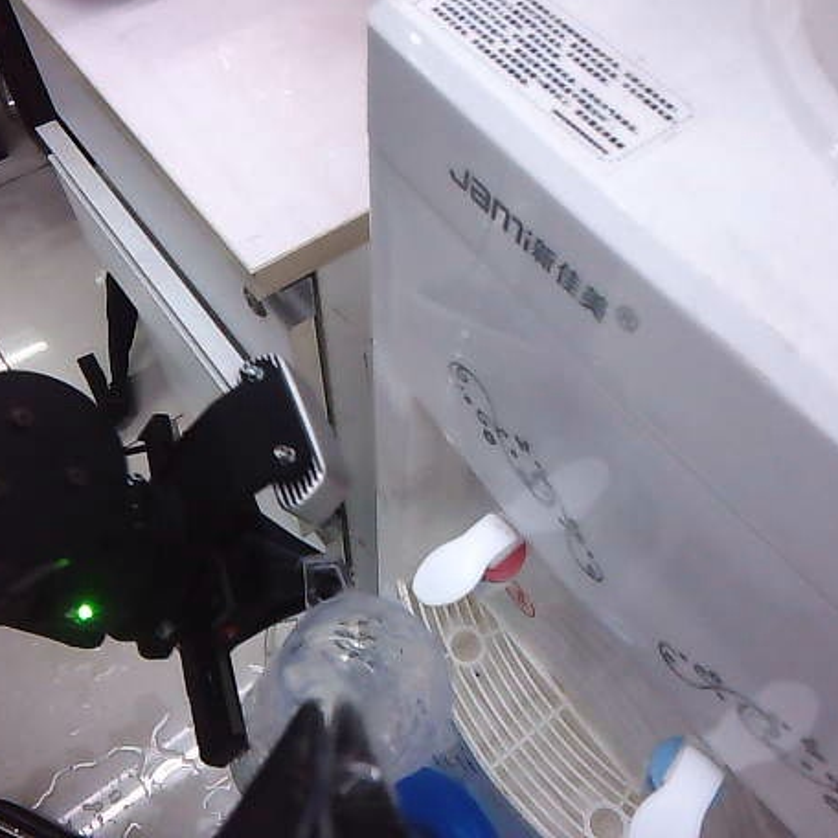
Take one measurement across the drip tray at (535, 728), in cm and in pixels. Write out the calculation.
Actual size ≈ 6.1 cm
Opposite edges: (467, 741), (550, 676)
Size in pixels = sqrt((550 - 467)^2 + (741 - 676)^2) = 105 px
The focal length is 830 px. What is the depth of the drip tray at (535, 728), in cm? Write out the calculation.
Depth = focal length * actual size / size in pixels = 830 * 6.1 / 105 = 48.2 cm
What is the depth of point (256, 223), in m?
0.45
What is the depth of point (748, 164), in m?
0.19
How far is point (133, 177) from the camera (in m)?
0.62
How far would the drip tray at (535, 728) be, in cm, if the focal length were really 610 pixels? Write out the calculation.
Depth = focal length * actual size / size in pixels = 610 * 6.1 / 105 = 35.4 cm
